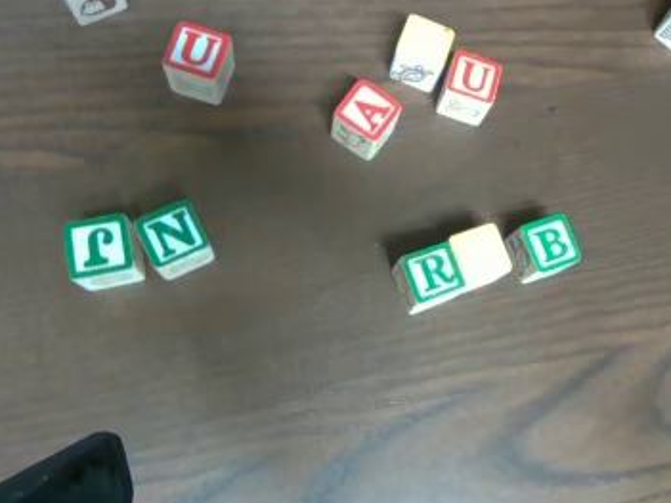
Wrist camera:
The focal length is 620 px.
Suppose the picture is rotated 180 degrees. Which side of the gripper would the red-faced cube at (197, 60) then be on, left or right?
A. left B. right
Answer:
B
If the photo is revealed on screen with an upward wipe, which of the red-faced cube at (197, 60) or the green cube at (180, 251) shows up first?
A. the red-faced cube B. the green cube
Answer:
B
